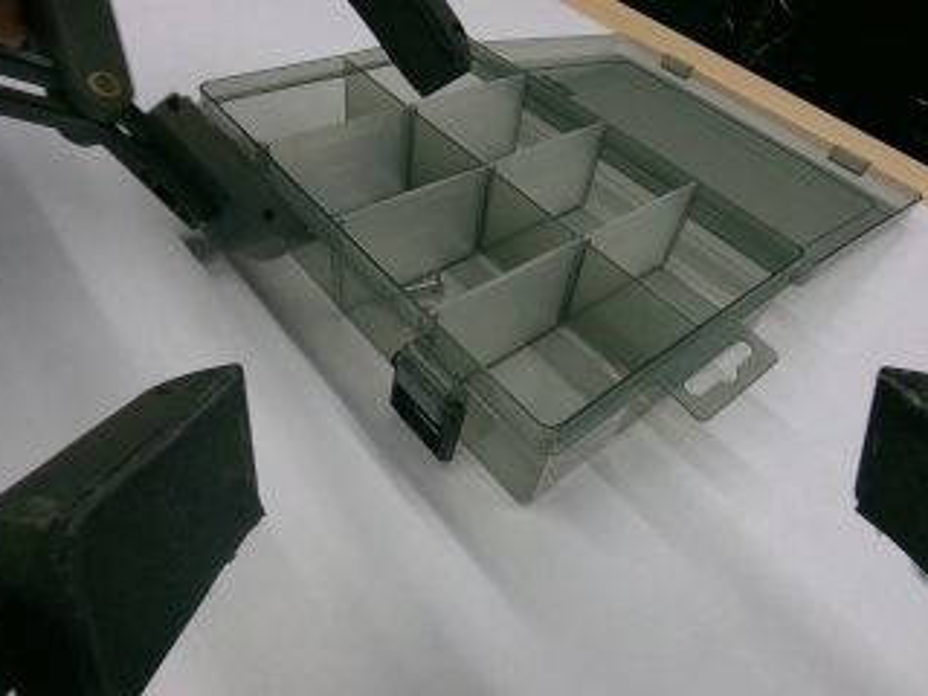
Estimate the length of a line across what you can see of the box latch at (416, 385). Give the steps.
Actual size ≈ 2.9 cm
Edge pixels: (391, 358), (459, 433)
Size in pixels = sqrt((459 - 391)^2 + (433 - 358)^2) = 101 px
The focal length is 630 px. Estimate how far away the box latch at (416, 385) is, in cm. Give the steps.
Distance = focal length * actual size / size in pixels = 630 * 2.9 / 101 = 18.1 cm
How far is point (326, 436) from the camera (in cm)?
19.2
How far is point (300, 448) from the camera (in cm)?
18.8
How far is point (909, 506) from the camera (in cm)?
8.3
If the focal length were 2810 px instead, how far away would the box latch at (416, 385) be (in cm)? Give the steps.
Distance = focal length * actual size / size in pixels = 2810 * 2.9 / 101 = 80.7 cm
